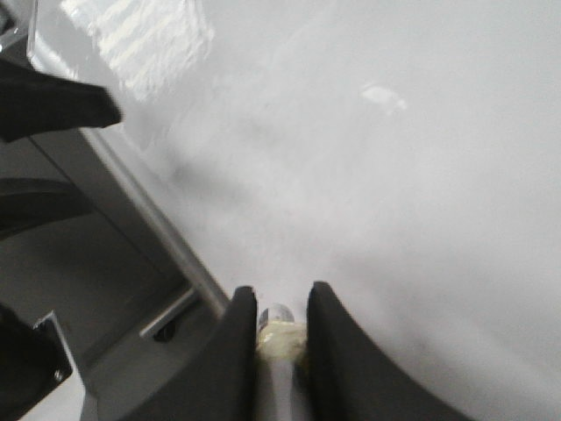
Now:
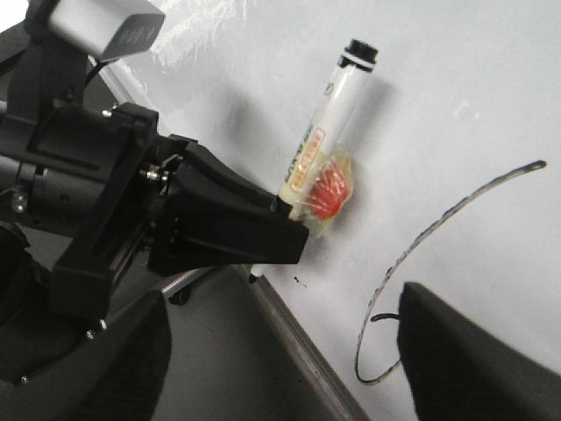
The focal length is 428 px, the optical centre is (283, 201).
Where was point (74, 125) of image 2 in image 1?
moved
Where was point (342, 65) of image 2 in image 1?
moved
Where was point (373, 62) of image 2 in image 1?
moved
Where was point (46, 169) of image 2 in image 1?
moved
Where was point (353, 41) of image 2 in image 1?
moved
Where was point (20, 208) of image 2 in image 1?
moved
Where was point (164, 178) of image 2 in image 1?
moved
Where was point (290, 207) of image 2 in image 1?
moved
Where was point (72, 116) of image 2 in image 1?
moved
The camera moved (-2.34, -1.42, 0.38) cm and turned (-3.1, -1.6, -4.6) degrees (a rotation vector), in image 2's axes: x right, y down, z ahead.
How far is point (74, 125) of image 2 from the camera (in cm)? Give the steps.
Match in image 1: it moved, so can't triangulate
Estimated depth ≈ 19.8 cm
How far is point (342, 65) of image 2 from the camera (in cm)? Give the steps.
Match in image 1: it moved, so can't triangulate
Estimated depth ≈ 20.5 cm
